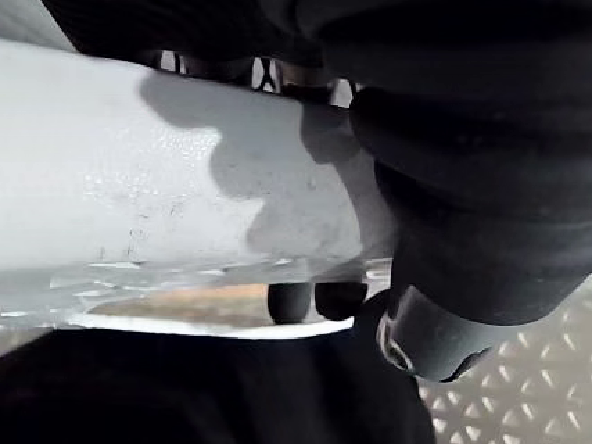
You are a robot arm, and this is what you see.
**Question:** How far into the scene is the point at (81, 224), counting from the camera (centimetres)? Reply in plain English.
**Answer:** The camera sees the point at (81, 224) at a depth of 6.6cm.

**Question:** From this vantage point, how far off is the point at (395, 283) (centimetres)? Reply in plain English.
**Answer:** The distance from the camera to the point at (395, 283) is 8.3cm.

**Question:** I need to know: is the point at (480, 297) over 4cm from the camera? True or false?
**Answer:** True.

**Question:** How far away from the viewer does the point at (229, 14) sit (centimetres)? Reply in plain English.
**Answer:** From the lens, the point at (229, 14) is about 7.8cm away.

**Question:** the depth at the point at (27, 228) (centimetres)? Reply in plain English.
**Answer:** The distance from the camera to the point at (27, 228) is 6.3cm.

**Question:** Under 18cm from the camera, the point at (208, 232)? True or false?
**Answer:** True.

